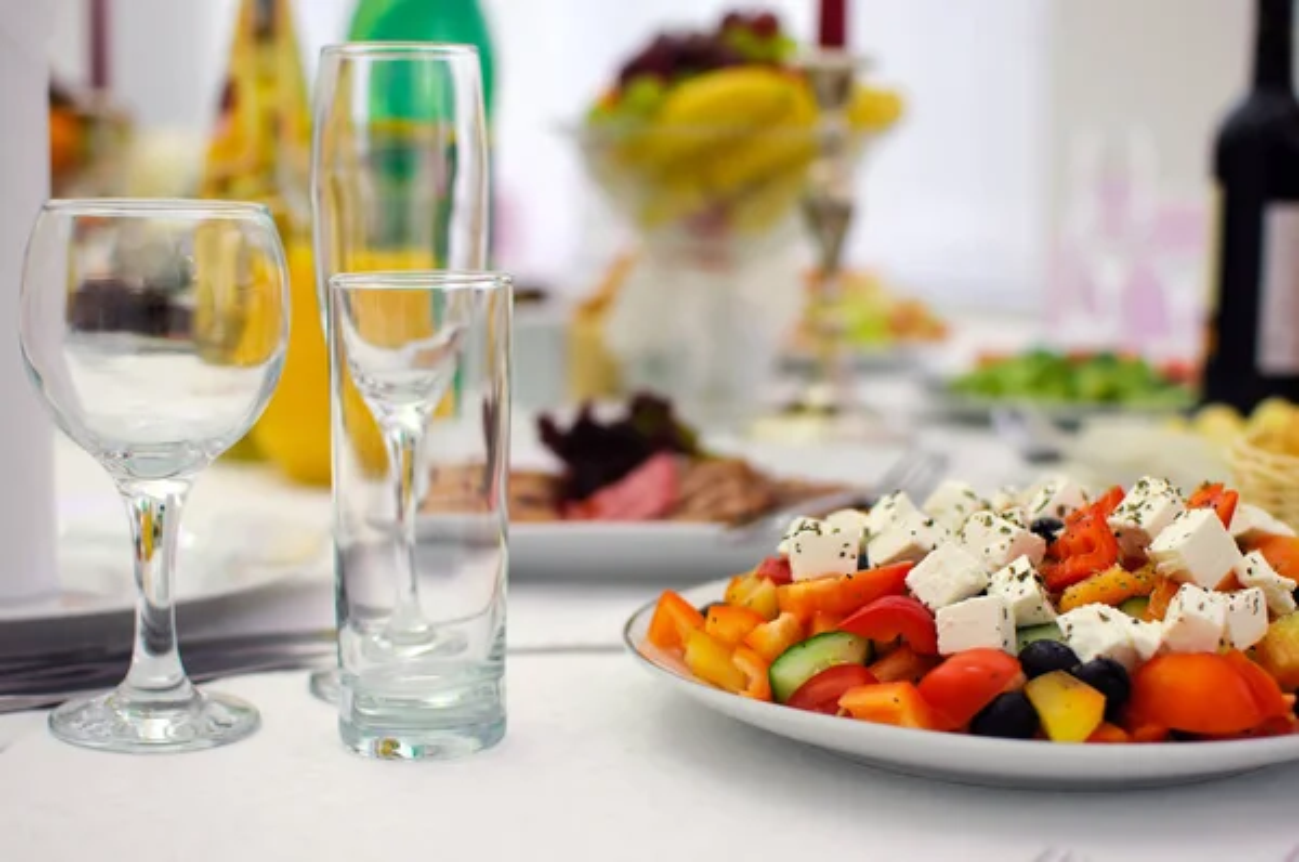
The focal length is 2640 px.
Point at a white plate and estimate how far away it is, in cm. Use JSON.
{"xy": [667, 538], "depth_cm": 95.1}
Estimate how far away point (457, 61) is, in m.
0.858
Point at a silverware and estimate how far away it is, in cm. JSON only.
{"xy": [895, 479], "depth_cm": 107.7}
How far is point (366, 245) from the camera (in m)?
0.903
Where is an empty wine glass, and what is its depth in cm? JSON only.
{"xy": [154, 408], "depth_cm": 74.3}
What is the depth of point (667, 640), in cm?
78.0
